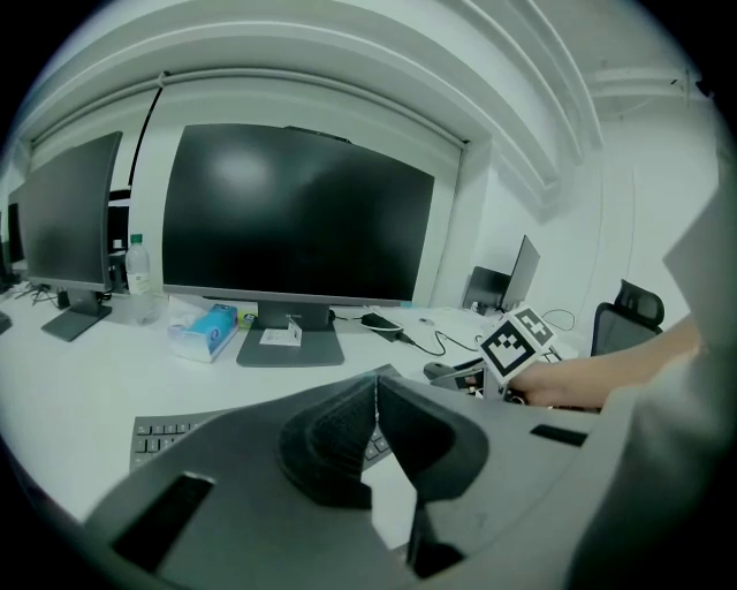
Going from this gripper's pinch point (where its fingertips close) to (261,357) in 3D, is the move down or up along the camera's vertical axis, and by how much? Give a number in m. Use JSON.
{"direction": "down", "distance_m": 0.070}

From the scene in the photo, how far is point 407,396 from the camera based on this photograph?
3.18 inches

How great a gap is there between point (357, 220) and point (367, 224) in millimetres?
22

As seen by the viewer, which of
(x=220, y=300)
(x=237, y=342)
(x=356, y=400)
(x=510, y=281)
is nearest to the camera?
(x=356, y=400)

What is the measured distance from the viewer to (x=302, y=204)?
27.4cm

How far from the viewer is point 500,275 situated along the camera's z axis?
0.909m

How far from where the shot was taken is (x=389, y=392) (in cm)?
9.3

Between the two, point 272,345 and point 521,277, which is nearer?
point 272,345

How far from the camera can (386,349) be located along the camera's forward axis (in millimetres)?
427

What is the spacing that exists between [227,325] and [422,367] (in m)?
0.441

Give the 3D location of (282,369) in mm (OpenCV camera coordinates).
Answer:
(-169, 142, 288)

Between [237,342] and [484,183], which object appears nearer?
[237,342]

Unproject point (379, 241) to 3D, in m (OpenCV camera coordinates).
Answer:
(0.013, -0.107, 0.346)

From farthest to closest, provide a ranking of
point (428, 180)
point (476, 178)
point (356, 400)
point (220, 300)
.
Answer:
point (476, 178)
point (220, 300)
point (428, 180)
point (356, 400)

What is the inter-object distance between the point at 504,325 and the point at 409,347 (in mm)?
302

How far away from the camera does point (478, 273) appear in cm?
83.0

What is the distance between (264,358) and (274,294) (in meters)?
0.126

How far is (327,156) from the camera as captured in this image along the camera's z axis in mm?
263

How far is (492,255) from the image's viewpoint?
92.1 centimetres

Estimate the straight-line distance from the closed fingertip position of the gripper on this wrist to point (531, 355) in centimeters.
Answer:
17.4

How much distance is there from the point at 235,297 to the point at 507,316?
426mm

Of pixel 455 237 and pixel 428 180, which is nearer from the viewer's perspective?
pixel 428 180

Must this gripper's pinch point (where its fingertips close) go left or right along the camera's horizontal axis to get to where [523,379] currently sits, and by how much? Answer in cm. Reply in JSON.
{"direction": "right", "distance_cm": 18.4}

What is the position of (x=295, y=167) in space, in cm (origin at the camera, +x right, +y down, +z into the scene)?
(-13.6, -22.0, 25.0)

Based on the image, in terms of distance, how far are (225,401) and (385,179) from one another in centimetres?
47.9

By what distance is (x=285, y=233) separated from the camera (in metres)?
0.277

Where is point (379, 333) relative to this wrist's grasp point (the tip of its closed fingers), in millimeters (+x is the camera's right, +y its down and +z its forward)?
(10, 62, 382)
